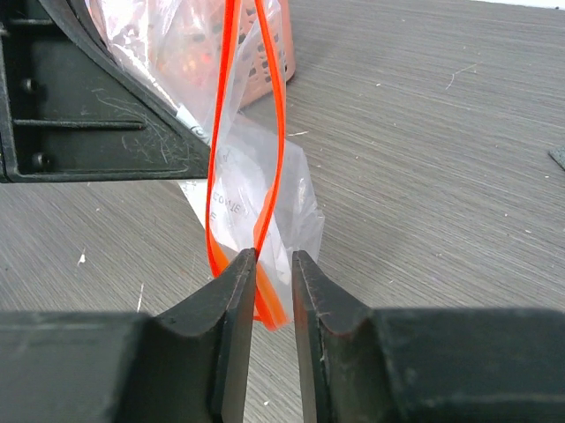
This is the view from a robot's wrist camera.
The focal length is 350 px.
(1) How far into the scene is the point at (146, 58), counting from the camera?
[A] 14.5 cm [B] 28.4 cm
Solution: A
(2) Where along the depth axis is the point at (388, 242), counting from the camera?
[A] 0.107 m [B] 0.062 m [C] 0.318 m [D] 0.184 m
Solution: C
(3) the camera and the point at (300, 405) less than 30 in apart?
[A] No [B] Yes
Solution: B
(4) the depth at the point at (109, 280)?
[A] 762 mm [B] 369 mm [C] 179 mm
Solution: B
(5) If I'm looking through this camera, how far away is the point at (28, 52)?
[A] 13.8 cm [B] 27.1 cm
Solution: A
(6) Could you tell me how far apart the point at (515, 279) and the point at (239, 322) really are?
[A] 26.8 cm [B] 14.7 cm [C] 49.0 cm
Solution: A
